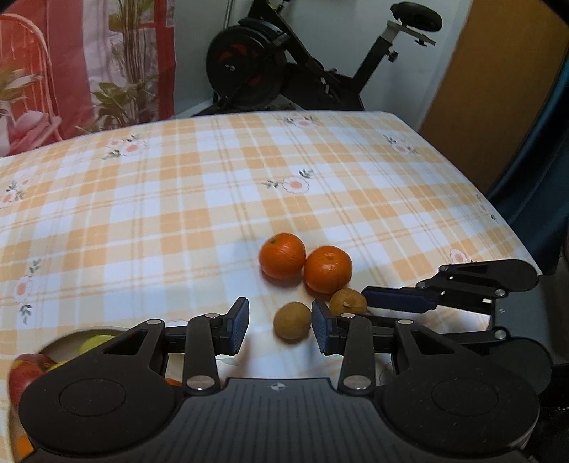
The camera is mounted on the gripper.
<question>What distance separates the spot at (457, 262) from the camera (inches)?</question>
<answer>about 10.4 in</answer>
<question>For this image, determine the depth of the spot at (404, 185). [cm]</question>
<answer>about 33.8 cm</answer>
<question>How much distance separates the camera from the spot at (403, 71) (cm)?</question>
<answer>about 98.6 cm</answer>
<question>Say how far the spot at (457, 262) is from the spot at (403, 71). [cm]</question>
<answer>about 117.8 cm</answer>
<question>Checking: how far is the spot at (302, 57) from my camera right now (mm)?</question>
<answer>about 953 mm</answer>
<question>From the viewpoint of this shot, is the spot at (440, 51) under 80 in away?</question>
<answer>yes</answer>
